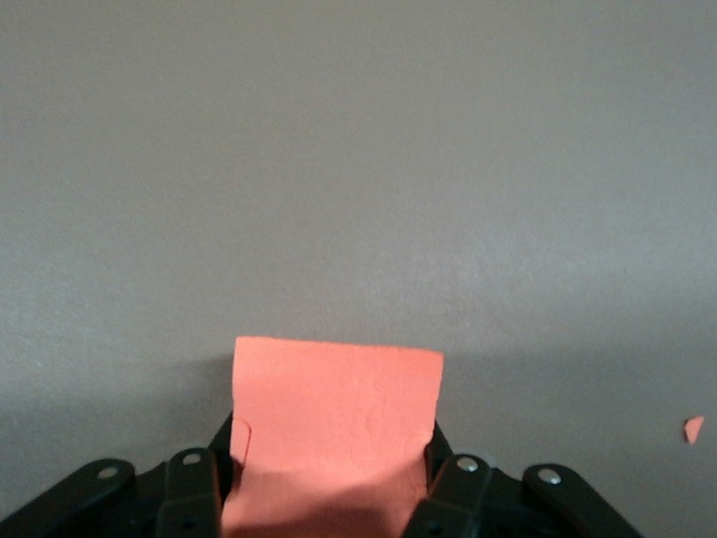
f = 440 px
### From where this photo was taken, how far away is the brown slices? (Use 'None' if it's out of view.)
None

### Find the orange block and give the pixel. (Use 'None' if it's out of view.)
(336, 409)

